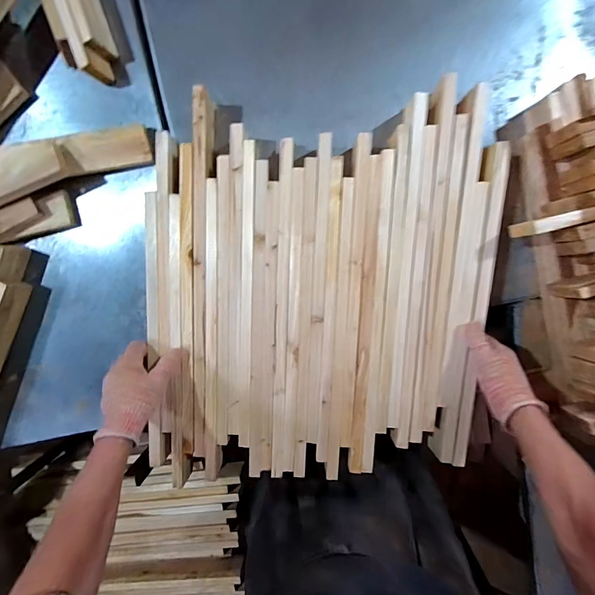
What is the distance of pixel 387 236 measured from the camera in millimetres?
552

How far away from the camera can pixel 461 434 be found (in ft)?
1.88

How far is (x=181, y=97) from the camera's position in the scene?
0.59m

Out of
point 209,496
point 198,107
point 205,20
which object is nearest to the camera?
point 198,107

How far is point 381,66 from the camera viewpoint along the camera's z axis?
1.929 feet

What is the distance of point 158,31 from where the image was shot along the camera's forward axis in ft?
1.93

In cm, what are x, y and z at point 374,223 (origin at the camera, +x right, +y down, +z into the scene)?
(11.5, -11.2, 55.1)

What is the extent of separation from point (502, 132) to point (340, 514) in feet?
2.16

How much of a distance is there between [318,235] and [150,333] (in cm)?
30.7

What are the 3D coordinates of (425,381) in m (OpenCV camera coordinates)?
(0.202, 0.135, 0.568)

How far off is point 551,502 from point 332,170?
1.632 ft

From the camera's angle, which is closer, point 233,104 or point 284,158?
point 284,158

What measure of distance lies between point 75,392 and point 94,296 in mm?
181

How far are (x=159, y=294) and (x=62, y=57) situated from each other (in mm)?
416

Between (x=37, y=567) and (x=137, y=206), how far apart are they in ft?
1.65

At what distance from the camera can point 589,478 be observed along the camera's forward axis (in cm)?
38.9

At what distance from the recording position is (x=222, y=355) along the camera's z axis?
1.852 feet

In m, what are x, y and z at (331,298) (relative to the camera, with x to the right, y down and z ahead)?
(0.053, 0.003, 0.561)

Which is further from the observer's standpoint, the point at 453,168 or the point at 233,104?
the point at 233,104

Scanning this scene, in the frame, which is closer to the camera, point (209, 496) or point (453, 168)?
point (453, 168)

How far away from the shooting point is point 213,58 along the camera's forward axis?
1.958ft

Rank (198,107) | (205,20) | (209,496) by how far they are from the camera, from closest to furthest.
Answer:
(198,107)
(205,20)
(209,496)

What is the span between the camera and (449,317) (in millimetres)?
559
